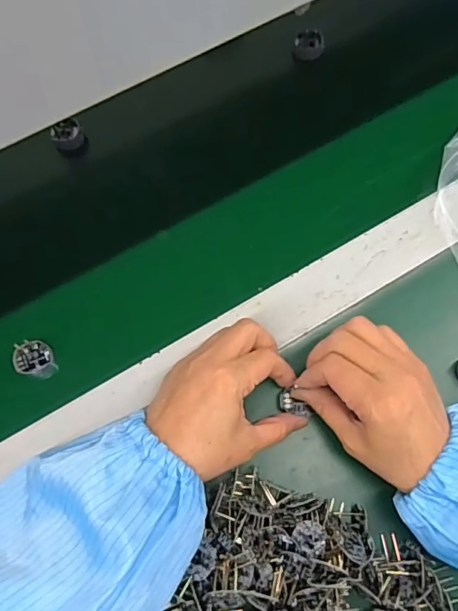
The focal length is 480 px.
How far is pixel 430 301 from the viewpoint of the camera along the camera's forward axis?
15.83 inches

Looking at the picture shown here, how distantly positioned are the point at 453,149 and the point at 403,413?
10.21 inches

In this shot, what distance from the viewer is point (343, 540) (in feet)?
0.994

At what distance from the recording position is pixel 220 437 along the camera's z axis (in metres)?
0.299

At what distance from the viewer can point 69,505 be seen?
28.1cm

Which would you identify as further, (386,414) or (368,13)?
(368,13)

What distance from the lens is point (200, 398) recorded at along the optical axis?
0.996 feet

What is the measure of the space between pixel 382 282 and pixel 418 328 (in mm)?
50

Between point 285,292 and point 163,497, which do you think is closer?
point 163,497

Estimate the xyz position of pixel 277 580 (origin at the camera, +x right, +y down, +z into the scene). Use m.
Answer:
(0.033, 0.184, 0.304)

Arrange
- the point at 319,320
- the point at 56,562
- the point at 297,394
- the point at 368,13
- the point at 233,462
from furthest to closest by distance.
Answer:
the point at 368,13 → the point at 319,320 → the point at 297,394 → the point at 233,462 → the point at 56,562

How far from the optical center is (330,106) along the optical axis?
66.0 centimetres

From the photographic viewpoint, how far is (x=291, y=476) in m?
0.356

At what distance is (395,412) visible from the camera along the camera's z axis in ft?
0.939

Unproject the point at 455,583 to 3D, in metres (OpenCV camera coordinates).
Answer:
(0.167, 0.205, 0.332)

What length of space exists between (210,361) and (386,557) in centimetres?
19.3

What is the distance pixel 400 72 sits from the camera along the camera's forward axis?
0.903m

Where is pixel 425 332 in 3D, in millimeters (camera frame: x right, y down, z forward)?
(167, 24, 398)

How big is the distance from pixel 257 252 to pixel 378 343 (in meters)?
0.160

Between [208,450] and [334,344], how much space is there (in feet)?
0.361

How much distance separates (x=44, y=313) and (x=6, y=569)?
8.32 inches

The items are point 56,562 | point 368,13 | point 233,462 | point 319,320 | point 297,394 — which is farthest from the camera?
point 368,13

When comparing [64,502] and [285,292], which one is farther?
[285,292]
